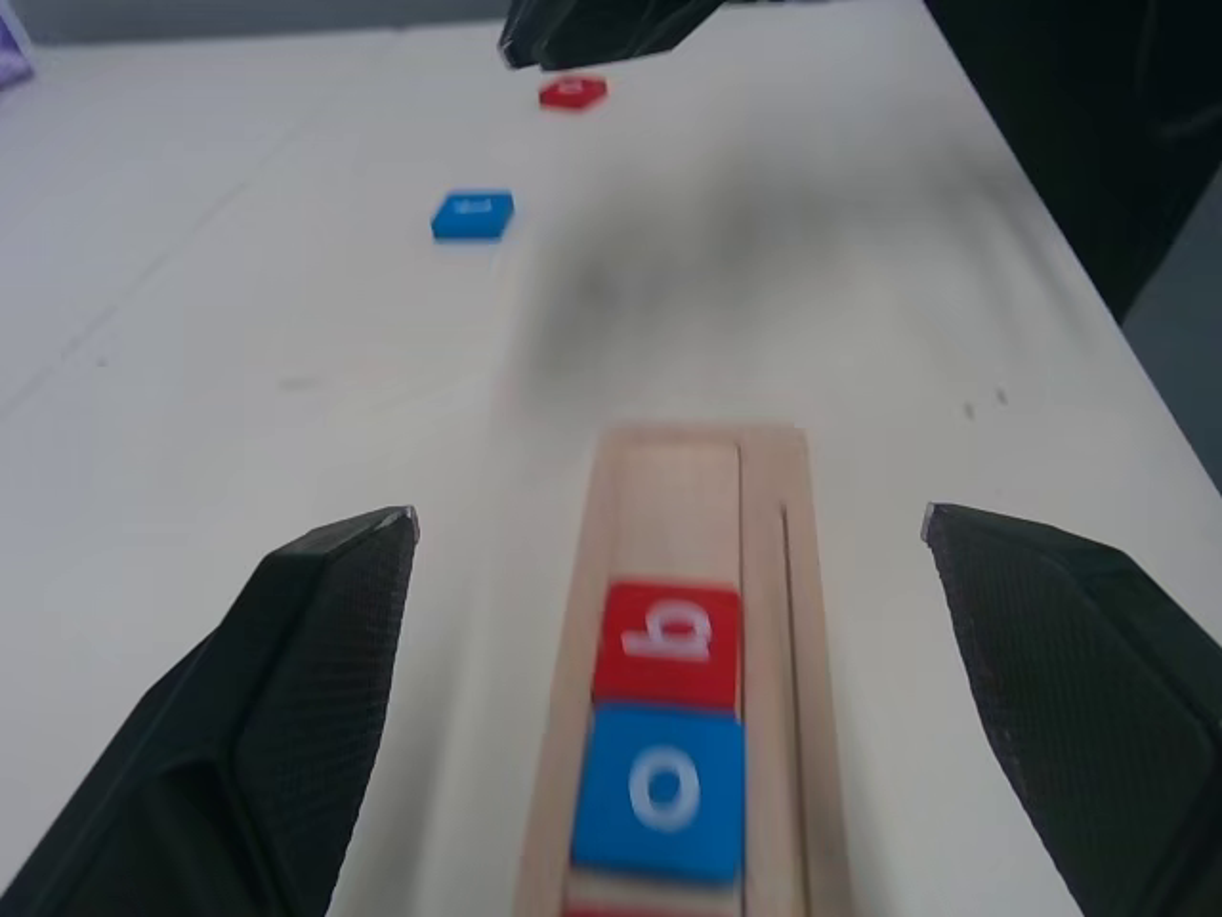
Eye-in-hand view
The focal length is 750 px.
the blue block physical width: 34 millimeters
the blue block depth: 330 millimeters
